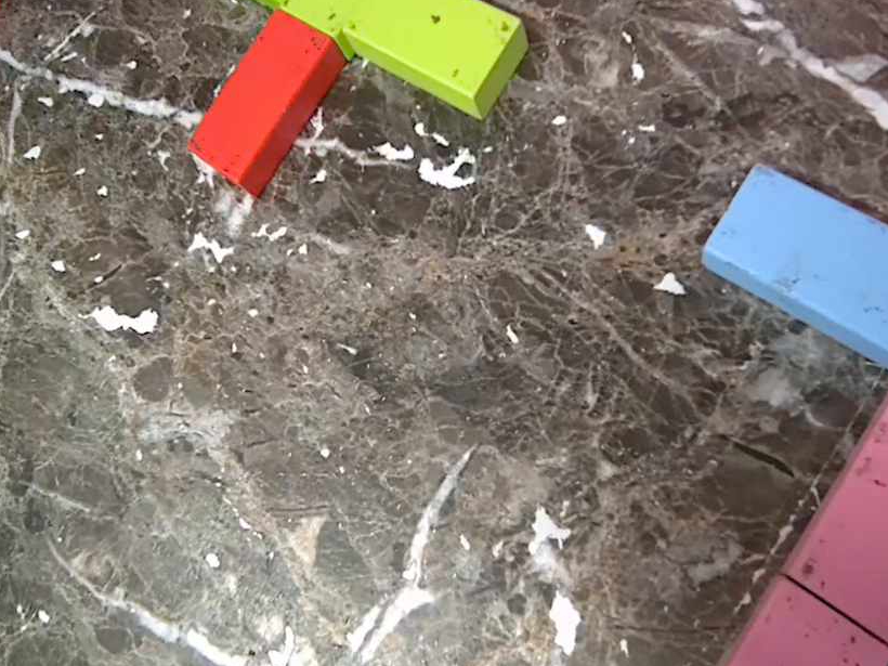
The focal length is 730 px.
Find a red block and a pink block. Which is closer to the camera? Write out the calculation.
Red block: pixel (285, 76), depth ≈ 26.8 cm
Pink block: pixel (876, 550), depth ≈ 18.1 cm
Compare the depths: 18.1 < 26.8
Answer: pink block
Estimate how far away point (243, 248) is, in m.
0.276
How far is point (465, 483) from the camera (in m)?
0.231
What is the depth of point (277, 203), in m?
0.275
